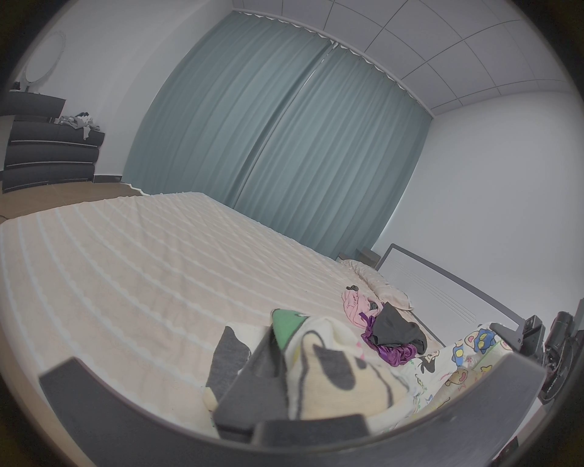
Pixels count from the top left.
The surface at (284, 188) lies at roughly 158 centimeters from the camera.
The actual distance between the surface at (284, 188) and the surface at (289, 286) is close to 118 centimeters.
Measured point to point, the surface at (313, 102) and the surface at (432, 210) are 167 centimeters apart.
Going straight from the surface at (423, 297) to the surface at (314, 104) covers 210 centimeters.
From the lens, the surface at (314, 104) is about 138 centimeters away.
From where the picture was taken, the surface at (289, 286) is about 62 centimeters away.
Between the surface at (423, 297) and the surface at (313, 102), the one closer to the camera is the surface at (423, 297).
